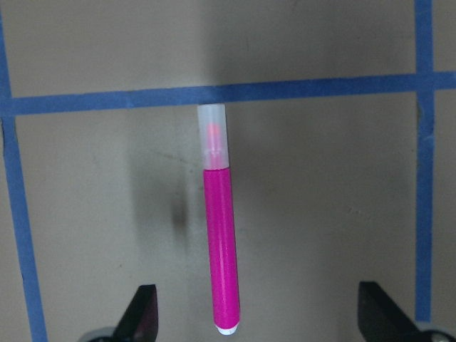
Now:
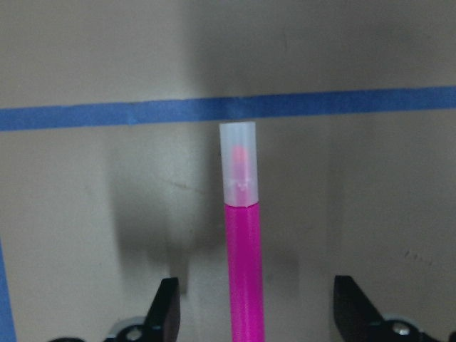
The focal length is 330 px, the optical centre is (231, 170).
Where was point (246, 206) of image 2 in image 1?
[219, 169]
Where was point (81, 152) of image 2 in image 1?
[90, 130]
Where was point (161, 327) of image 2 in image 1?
on the gripper
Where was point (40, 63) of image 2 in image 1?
[58, 61]
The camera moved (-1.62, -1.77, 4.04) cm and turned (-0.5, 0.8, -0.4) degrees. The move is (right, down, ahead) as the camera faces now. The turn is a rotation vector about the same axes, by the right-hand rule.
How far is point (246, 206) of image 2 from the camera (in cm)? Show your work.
In image 1: (219, 169)
Lens distortion: small
Corrected for the turn = (219, 169) rotated by (0.5, -0.8, 0.4) degrees = (214, 166)
Disparity in y = 166 − 206 = -40 px
Pixels from centre = 166 − 170 = -4 px
Depth = (focal length × move down − pixels from centre × move ahead) / disparity = (330 × (-1.77) − (-4) × 4.04) / (-40) = (-584.1 − (-16.16)) / (-40) = -567.94 / (-40) = 14.2 cm
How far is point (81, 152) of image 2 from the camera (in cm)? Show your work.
In image 1: (90, 130)
Lens distortion: small
Corrected for the turn = (90, 130) rotated by (0.5, -0.8, 0.4) degrees = (85, 126)
Disparity in y = 126 − 152 = -26 px
Pixels from centre = 126 − 170 = -44 px
Depth = (focal length × move down − pixels from centre × move ahead) / disparity = (330 × (-1.77) − (-44) × 4.04) / (-26) = (-584.1 − (-177.76)) / (-26) = -406.34 / (-26) = 15.6 cm
